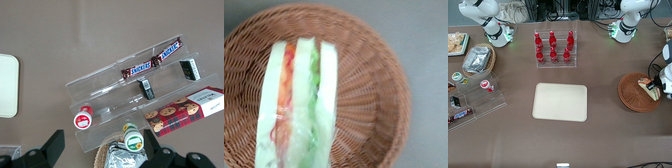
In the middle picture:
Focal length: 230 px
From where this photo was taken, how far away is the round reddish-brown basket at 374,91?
14.0 inches

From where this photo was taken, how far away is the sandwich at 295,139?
4.8 inches

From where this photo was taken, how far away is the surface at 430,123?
14.8 inches

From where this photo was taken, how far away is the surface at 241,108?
14.7 inches

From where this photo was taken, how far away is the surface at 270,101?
5.1 inches

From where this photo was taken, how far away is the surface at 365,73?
13.8 inches

